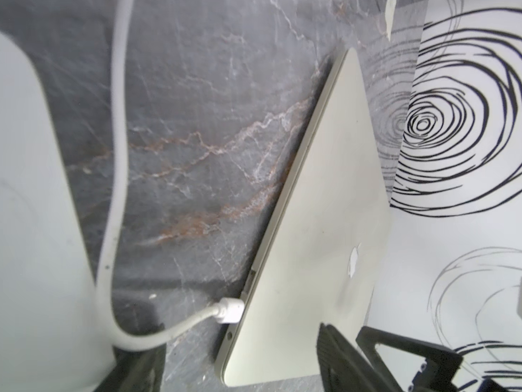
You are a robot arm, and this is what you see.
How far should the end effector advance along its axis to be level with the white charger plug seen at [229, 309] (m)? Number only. 0.018
